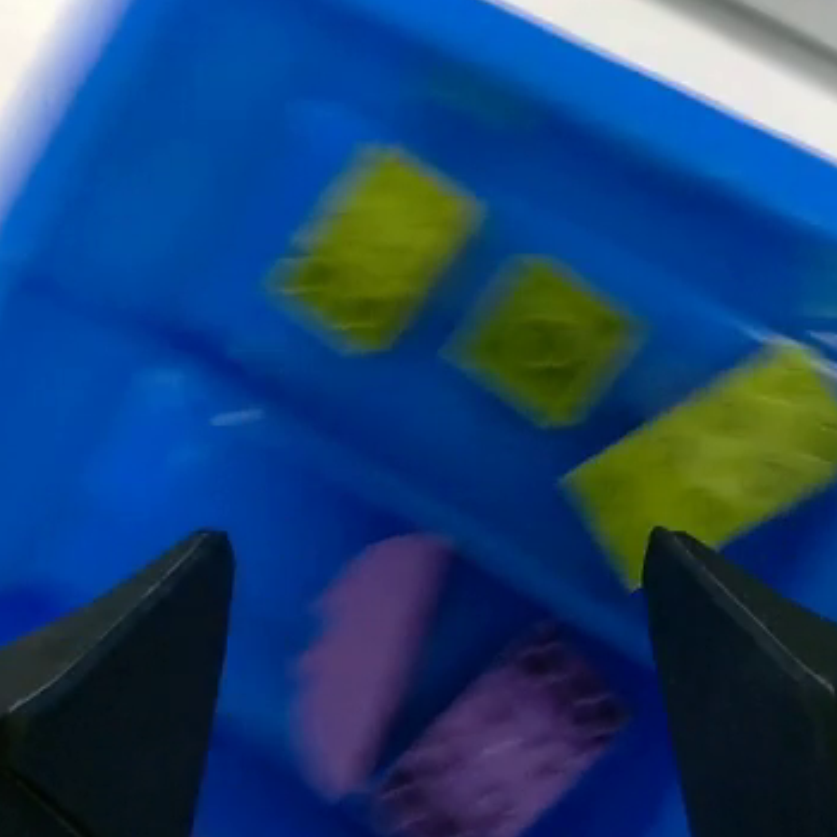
Question: Which side of the purple lego near (536, 718), right or left from the camera's view, can a gripper come in from sideways with no risk of bumping the yellow-green sloped plastic brick near (764, 436)? Format: JSON
Answer: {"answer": "left"}

Question: If the purple lego near (536, 718) tows the yellow-green sloped plastic brick near (764, 436) behind it, which way is the pair heading in the image, left or right? Format: JSON
Answer: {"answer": "left"}

